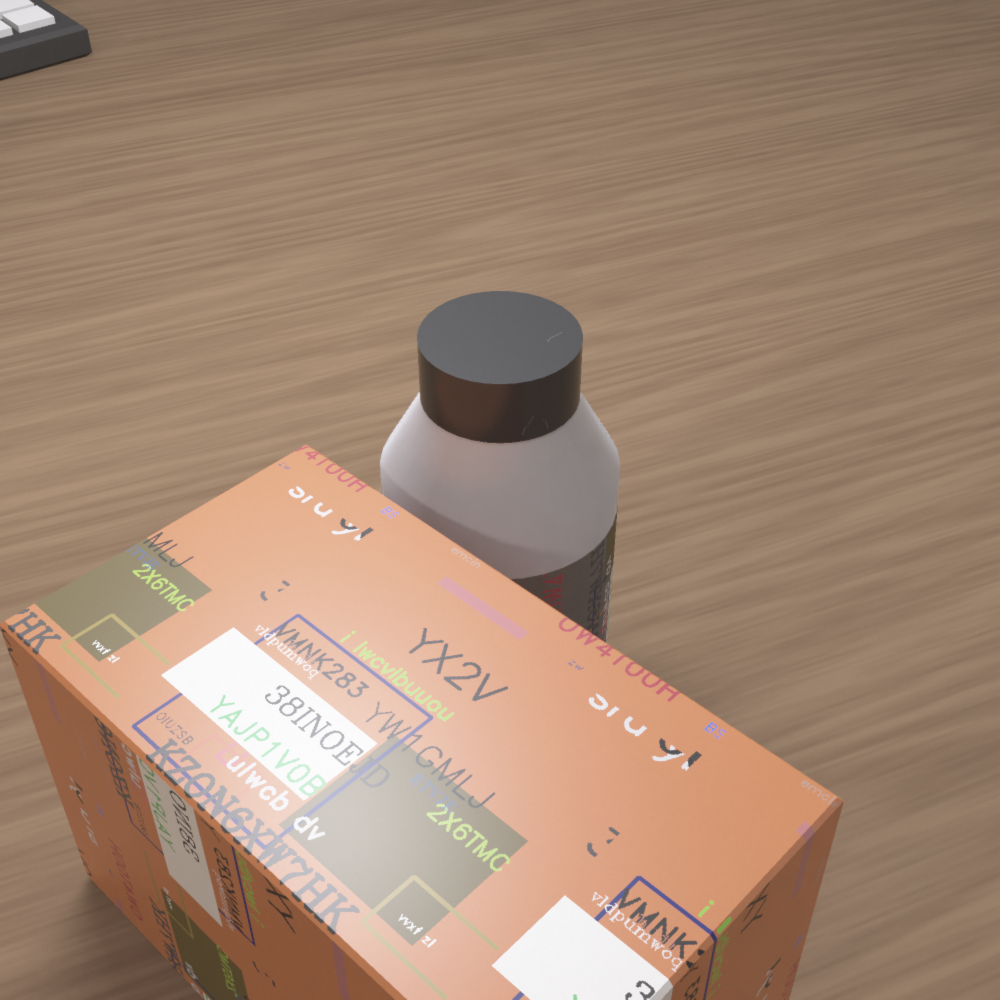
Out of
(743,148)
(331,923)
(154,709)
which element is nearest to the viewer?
(331,923)

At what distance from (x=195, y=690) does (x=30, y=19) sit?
1.468ft

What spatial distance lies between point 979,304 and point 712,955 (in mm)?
302

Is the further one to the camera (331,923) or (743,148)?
(743,148)

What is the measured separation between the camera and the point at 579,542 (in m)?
0.250

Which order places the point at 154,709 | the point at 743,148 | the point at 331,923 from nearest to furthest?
the point at 331,923, the point at 154,709, the point at 743,148

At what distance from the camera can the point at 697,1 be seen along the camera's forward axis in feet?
2.035

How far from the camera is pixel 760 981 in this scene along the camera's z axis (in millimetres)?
206

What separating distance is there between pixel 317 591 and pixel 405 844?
5.3cm

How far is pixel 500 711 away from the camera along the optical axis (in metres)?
0.203

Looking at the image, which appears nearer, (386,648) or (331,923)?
(331,923)

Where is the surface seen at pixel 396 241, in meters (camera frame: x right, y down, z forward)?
(-0.035, -0.088, 0.454)

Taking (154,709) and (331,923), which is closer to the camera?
(331,923)

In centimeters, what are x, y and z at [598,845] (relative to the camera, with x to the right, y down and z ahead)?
(1.4, 4.8, 18.5)

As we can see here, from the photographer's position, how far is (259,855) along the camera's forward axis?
0.184 metres

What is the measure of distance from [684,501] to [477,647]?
0.150 metres

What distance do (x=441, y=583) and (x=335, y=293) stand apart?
224 mm

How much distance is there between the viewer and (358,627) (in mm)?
216

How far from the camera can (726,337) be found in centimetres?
41.0

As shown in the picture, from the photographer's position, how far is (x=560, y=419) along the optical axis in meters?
0.241

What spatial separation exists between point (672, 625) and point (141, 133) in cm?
31.8

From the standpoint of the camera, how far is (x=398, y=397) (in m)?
0.387

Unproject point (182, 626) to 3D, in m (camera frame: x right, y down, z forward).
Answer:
(-0.052, 0.021, 0.217)
